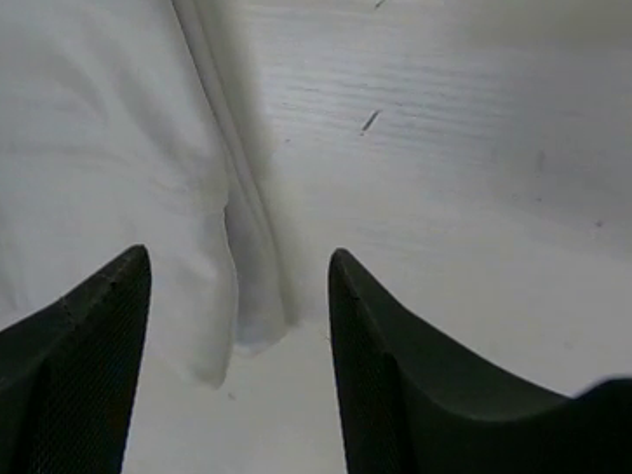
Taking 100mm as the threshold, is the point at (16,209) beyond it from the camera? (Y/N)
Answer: Y.
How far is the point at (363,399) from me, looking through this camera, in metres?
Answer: Roughly 0.097m.
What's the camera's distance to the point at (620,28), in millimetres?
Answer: 155mm, roughly.
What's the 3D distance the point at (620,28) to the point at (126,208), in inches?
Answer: Straight line: 7.0in.
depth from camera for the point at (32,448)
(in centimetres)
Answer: Close to 7.5cm.
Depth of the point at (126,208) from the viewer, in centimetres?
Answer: About 25.6cm.
